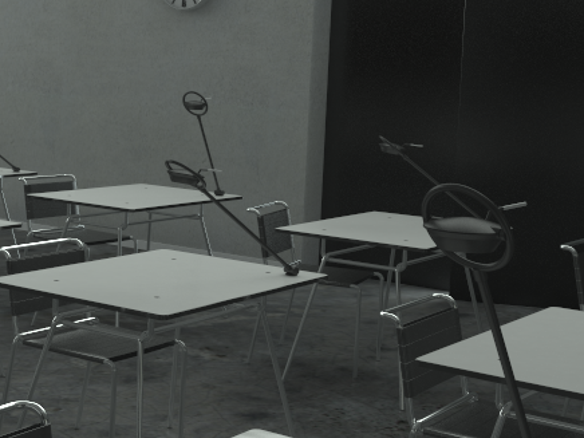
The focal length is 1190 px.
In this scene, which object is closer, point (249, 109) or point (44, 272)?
point (44, 272)

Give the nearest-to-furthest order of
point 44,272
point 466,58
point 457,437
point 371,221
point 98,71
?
point 457,437 < point 44,272 < point 371,221 < point 466,58 < point 98,71

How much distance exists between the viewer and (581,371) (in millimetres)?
2927

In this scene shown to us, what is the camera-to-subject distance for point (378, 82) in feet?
24.6

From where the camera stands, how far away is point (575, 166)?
6.89 metres

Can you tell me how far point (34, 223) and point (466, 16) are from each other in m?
3.76

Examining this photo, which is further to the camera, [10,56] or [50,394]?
[10,56]

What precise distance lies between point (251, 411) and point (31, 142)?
15.4ft

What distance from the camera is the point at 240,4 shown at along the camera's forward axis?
773cm

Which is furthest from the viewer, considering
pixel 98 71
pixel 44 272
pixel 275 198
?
pixel 98 71

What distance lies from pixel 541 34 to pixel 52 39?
3.67 meters

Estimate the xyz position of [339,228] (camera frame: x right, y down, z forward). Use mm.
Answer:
(200, 37, 5156)

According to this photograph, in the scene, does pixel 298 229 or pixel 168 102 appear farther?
pixel 168 102

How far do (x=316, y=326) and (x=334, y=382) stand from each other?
1066 millimetres

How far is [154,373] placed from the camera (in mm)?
5170

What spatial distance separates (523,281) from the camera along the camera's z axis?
7046 millimetres

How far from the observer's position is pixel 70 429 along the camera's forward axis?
435cm

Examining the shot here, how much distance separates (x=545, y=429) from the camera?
3.31m

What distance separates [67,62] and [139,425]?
5.54m

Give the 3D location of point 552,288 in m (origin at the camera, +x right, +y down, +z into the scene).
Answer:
(1.47, 0.39, 7.02)

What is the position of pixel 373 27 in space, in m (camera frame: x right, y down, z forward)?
(0.51, -1.21, 7.48)

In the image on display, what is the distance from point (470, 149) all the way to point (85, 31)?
3072mm

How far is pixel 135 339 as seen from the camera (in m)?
3.51
